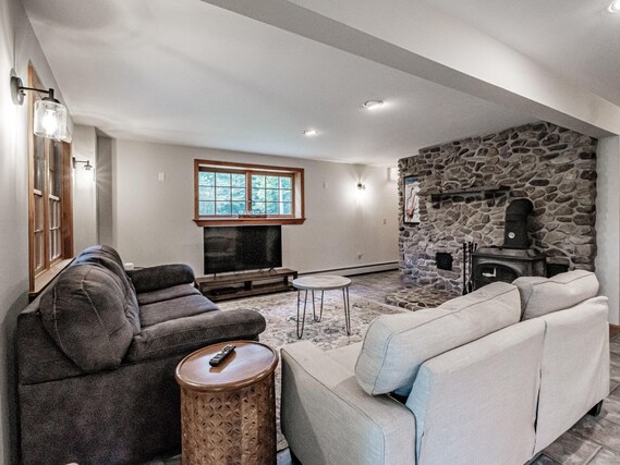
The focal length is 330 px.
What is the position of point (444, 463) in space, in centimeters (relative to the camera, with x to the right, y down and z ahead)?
(48, 82, 117)

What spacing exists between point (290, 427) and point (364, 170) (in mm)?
6250

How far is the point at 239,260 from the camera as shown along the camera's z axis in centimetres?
535

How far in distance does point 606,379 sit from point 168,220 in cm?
521

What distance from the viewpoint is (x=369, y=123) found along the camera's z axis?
4043mm

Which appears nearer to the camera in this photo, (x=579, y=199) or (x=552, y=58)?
(x=552, y=58)

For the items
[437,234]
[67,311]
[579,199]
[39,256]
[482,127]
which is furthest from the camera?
[437,234]

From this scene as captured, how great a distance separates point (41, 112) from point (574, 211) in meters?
4.76

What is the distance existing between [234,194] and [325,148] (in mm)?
1729

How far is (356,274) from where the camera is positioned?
7101mm

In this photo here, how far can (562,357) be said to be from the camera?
1.60m

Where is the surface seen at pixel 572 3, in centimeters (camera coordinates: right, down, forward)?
(140, -122, 173)

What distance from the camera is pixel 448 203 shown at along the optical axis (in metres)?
5.18

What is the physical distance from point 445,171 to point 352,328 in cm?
303

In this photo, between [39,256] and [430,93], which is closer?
[39,256]

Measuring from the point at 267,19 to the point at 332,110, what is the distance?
222cm

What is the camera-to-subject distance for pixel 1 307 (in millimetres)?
1439

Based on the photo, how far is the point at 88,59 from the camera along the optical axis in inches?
98.6

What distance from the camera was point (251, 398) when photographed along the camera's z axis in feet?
4.56

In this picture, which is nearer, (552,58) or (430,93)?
(552,58)

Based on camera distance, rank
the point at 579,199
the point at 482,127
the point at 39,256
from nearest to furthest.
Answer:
the point at 39,256 → the point at 579,199 → the point at 482,127

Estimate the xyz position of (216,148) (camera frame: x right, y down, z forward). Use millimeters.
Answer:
(-1508, -1359, 5471)

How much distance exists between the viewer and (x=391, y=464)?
1032 millimetres
